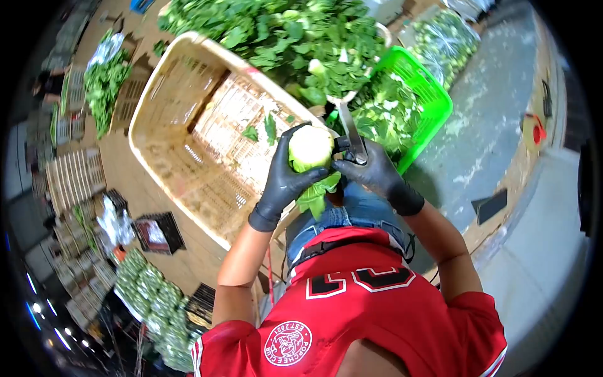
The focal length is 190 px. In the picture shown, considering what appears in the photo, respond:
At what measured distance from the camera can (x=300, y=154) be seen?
264mm

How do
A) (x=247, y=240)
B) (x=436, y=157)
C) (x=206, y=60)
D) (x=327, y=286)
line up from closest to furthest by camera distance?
1. (x=327, y=286)
2. (x=247, y=240)
3. (x=206, y=60)
4. (x=436, y=157)

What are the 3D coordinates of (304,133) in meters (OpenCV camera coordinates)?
(0.007, -0.077, 0.260)

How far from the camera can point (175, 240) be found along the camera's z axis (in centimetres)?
150.7

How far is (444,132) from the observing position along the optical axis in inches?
33.46

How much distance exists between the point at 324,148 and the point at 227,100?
713 millimetres

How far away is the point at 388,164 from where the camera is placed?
0.842ft

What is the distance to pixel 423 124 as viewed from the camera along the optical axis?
3.104ft

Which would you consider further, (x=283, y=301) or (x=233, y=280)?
(x=233, y=280)

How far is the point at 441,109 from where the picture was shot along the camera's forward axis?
2.621 ft

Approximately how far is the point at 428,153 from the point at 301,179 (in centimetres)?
99.1

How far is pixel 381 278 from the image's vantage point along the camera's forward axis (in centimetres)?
20.7

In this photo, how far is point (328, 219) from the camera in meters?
0.448

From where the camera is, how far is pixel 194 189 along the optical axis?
0.637m

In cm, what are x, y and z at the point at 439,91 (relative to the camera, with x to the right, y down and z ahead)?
(80.7, -55.7, 78.4)

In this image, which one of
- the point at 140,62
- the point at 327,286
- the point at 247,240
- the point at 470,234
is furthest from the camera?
the point at 140,62

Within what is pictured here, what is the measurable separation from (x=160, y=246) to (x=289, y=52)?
80.09 inches

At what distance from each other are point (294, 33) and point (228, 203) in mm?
677

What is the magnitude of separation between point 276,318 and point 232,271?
0.468 ft

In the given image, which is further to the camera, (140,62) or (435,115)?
(140,62)

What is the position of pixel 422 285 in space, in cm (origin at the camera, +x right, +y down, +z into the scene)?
(15.8, 12.4, 18.8)

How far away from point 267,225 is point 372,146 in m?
0.204

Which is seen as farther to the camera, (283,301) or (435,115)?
(435,115)
